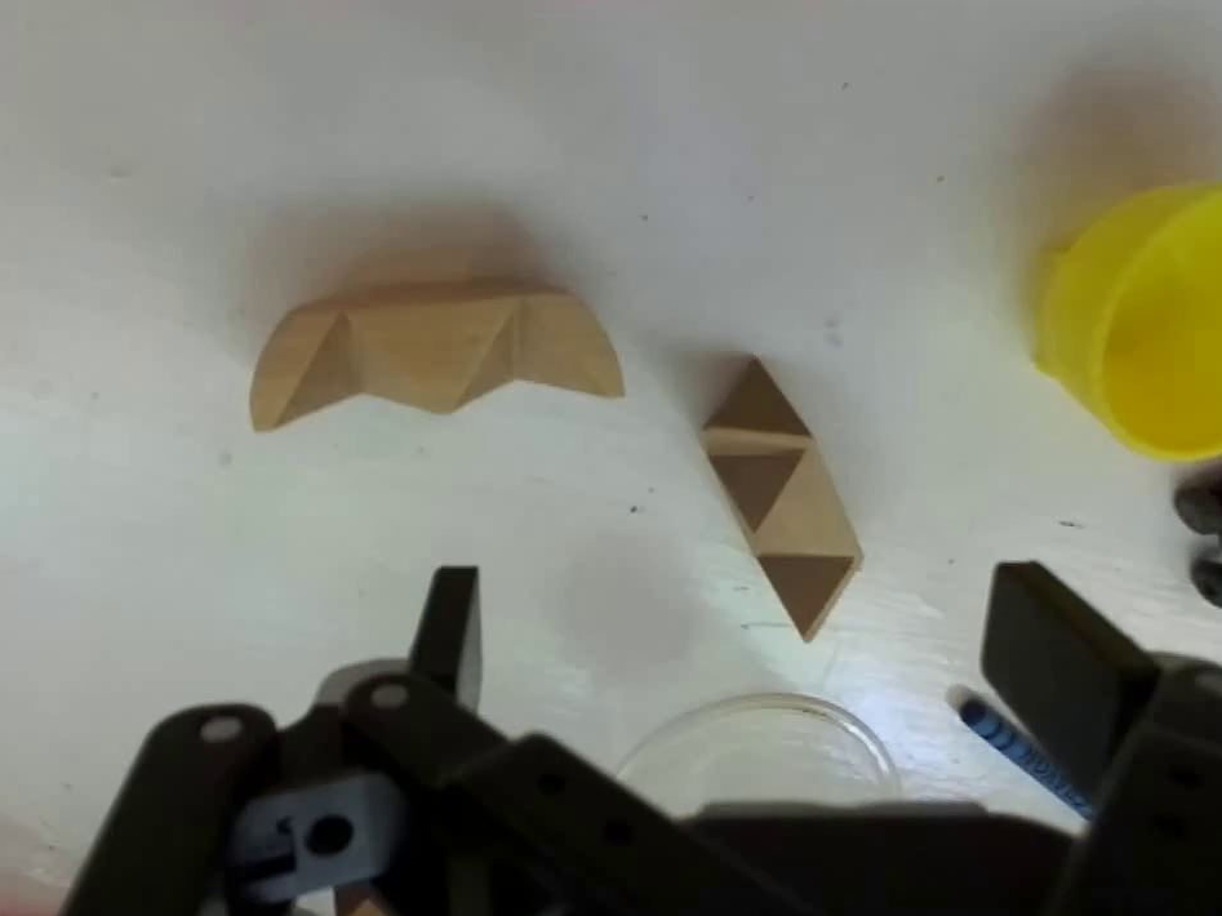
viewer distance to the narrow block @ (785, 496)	7.9 inches
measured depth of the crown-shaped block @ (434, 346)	7.1 inches
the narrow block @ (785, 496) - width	0.8 inches
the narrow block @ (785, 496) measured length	2.2 inches
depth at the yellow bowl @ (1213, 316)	8.5 inches
